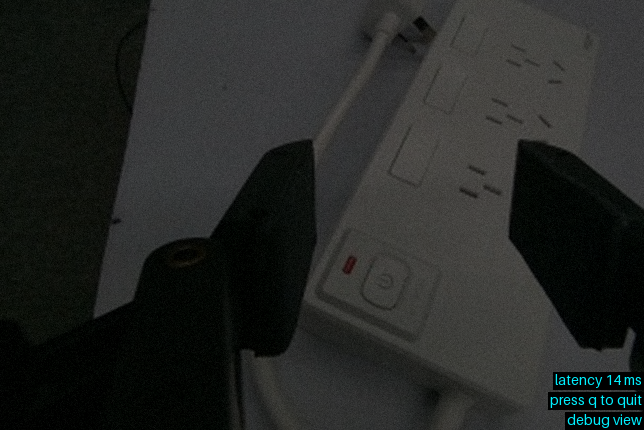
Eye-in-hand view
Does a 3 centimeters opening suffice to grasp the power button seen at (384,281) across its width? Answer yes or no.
yes
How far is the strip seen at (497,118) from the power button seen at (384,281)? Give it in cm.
roughly 9.8 centimeters
